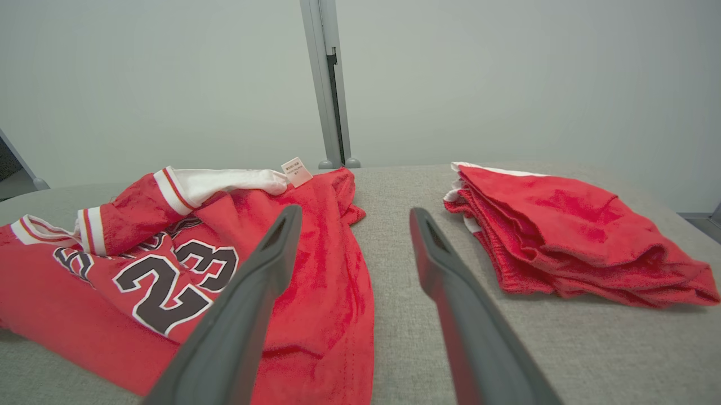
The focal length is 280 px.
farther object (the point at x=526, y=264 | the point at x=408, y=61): the point at x=408, y=61
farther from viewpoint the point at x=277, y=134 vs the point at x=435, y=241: the point at x=277, y=134
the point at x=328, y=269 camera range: 20.4 cm
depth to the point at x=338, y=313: 17.6 cm
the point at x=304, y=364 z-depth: 16.0 cm
